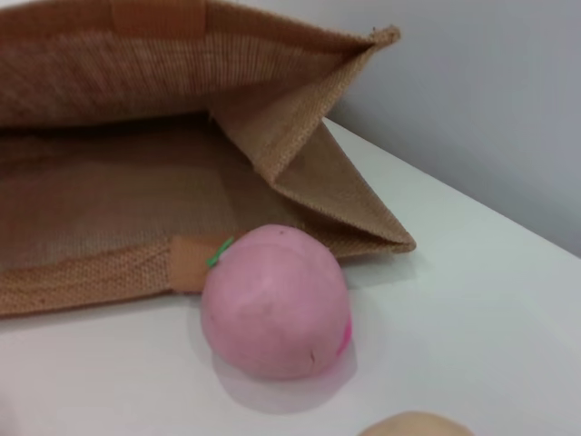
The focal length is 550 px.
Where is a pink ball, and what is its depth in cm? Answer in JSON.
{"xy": [277, 304], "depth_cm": 20.9}
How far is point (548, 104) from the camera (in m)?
0.320
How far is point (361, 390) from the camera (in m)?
0.226
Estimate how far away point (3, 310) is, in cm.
24.9
